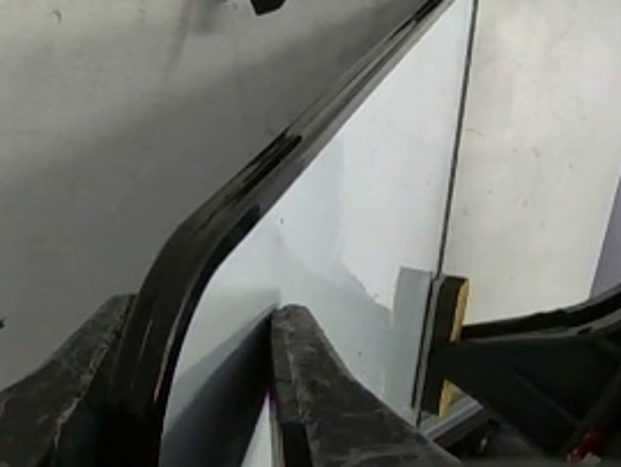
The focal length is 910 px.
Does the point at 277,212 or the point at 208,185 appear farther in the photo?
the point at 208,185

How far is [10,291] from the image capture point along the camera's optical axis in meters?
0.27

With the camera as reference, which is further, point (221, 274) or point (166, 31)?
point (166, 31)

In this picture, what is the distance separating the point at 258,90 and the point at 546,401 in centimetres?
22.2

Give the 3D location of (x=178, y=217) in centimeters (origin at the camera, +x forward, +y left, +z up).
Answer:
(32.6, 4.8, 0.6)

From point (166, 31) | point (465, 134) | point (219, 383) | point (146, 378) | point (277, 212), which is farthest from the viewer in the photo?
point (465, 134)

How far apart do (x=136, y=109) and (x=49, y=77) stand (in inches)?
1.54

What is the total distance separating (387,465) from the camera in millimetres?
82

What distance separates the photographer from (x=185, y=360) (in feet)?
0.39

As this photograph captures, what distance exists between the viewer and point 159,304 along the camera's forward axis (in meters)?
0.12

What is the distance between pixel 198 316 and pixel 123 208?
0.19 metres

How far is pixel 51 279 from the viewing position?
0.925 feet

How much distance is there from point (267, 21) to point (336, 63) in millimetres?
56

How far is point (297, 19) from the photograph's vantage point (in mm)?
353

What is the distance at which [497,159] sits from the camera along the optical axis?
1.861 feet

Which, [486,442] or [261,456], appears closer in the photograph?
[261,456]

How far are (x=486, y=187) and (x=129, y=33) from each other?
0.33m

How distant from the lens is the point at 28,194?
26.5 cm

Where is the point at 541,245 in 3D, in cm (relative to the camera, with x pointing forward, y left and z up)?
(68.6, -17.0, -0.8)

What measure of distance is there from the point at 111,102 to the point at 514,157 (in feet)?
1.19

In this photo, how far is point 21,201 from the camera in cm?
26.3

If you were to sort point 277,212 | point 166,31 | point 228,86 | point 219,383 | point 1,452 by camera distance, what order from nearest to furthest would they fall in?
point 1,452, point 219,383, point 277,212, point 166,31, point 228,86

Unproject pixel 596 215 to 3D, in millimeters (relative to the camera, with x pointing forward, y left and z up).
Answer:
(793, -243, 16)
